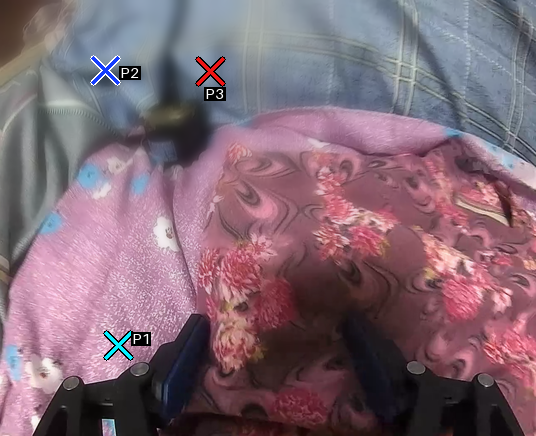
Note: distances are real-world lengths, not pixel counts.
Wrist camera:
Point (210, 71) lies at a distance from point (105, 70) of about 12.4cm.
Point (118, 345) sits 10.2cm from the camera.
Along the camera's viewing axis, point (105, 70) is 20.4cm out.
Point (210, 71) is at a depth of 21.1cm.
